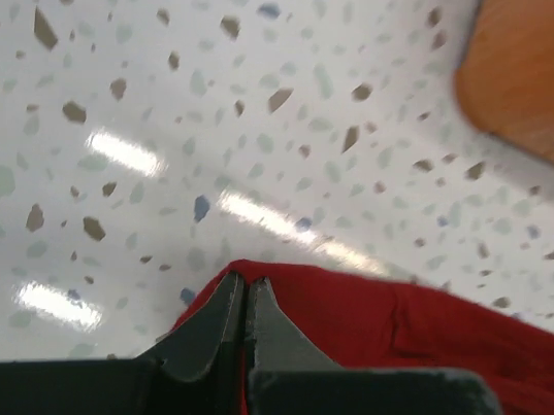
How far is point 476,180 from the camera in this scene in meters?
0.40

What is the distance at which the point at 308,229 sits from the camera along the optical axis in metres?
0.35

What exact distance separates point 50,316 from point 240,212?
167mm

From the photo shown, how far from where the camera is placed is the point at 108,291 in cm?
31.0

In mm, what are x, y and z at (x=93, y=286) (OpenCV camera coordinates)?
(-143, 62, 308)

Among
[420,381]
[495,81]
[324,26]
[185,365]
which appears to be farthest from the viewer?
[324,26]

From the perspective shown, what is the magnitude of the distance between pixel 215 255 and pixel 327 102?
16.9 centimetres

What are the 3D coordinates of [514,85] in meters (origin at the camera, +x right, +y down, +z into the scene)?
(0.187, -0.096, 0.319)

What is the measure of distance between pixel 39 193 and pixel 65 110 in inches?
2.63

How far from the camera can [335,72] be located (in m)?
0.37

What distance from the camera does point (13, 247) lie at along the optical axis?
0.29 m

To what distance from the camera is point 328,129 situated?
36.2 cm

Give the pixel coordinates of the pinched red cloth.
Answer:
(366, 323)

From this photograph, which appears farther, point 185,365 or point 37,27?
point 37,27

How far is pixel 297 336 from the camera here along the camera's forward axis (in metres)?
0.09

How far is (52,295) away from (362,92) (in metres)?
0.31

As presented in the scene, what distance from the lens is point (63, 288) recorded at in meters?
0.30

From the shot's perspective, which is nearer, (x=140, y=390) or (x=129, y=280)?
(x=140, y=390)
